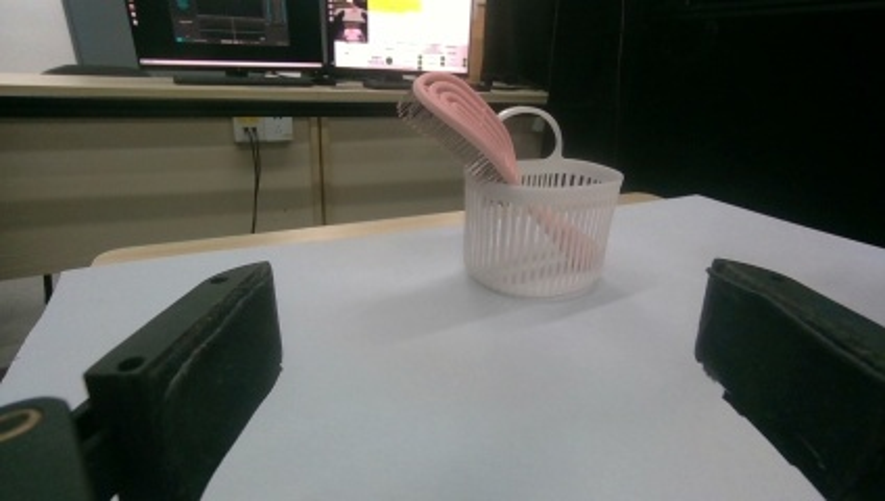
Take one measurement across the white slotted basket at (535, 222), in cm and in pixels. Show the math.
True span ≈ 11.8 cm
Edge pixels: (465, 187), (610, 222)
Span in the image = √((610 − 465)² + (222 − 187)²) = 149 px
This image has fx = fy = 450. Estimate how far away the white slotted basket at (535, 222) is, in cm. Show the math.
Depth = focal length × true span / span in the image = 450 × 11.8 / 149 = 35.6 cm
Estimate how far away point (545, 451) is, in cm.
22.3
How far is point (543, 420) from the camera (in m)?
0.24
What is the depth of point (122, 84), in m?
1.24
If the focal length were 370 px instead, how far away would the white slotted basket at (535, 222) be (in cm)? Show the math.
Depth = focal length × true span / span in the image = 370 × 11.8 / 149 = 29.3 cm
